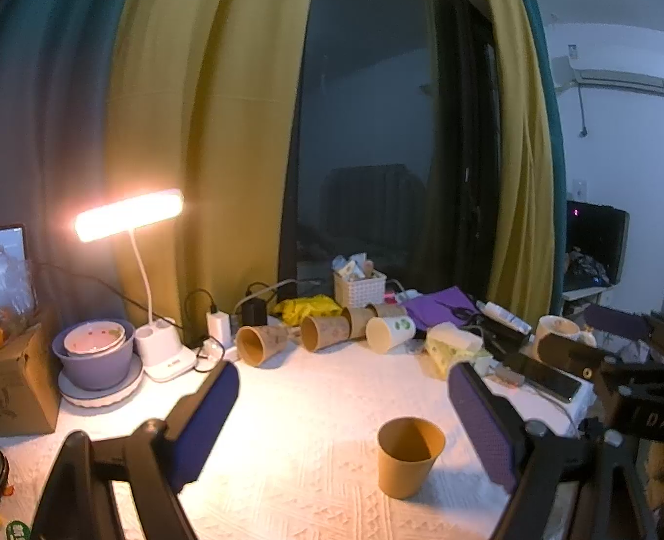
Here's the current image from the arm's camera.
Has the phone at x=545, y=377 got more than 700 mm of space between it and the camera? No.
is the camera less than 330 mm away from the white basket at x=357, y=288 No.
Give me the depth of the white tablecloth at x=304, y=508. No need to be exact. 239 mm.
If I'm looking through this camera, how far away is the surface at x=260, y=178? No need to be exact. 558 mm or so.
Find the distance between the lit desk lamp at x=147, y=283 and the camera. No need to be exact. Around 439 mm.
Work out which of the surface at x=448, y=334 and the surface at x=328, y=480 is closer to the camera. It's the surface at x=328, y=480.
